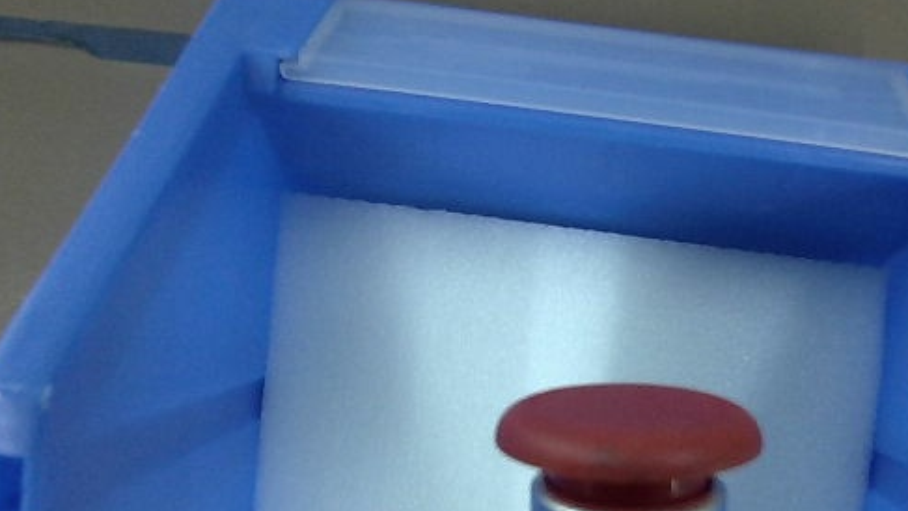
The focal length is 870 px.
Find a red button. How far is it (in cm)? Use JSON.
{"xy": [612, 444], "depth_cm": 13.4}
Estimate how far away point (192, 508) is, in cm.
20.5
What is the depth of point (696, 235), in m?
0.241
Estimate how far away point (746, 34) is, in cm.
26.9
